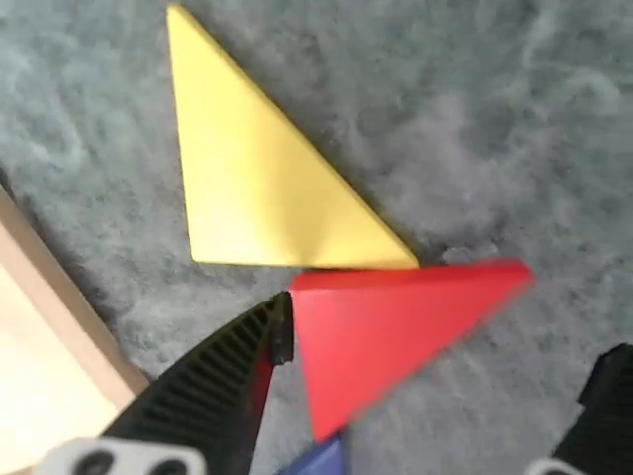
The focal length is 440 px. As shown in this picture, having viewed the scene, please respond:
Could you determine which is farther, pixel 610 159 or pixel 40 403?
pixel 40 403

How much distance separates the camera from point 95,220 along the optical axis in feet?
0.47

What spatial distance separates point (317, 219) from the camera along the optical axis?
0.442 feet

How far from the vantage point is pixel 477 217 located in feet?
0.45

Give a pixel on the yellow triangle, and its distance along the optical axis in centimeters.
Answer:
[252, 198], 13.3 centimeters

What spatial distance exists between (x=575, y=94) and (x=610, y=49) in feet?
0.04

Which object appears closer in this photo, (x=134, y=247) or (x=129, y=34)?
(x=129, y=34)

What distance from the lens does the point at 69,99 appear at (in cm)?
12.8

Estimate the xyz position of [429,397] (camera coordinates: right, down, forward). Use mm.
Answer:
(39, 60, 167)

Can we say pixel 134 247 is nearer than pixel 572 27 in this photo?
No

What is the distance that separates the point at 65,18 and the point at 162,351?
4.33 inches

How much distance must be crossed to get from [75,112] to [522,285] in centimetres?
14.3

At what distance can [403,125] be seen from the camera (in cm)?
12.7

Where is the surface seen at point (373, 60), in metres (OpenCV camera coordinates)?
(0.013, -0.048, 0.121)

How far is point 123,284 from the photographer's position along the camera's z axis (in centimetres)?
15.2

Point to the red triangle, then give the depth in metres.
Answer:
(386, 328), 0.144 metres

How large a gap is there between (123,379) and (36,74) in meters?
0.10

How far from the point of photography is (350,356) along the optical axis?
0.492 ft

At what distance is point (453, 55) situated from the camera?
120 millimetres
